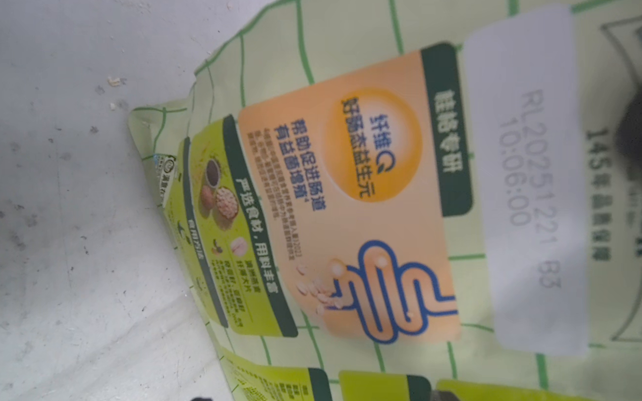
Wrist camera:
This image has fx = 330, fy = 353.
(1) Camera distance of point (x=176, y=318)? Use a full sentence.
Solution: The distance between the lens and point (x=176, y=318) is 17.5 centimetres.
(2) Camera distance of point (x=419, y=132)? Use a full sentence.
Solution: The distance between the lens and point (x=419, y=132) is 7.9 centimetres.
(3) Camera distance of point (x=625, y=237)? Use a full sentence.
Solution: The distance between the lens and point (x=625, y=237) is 6.7 centimetres.
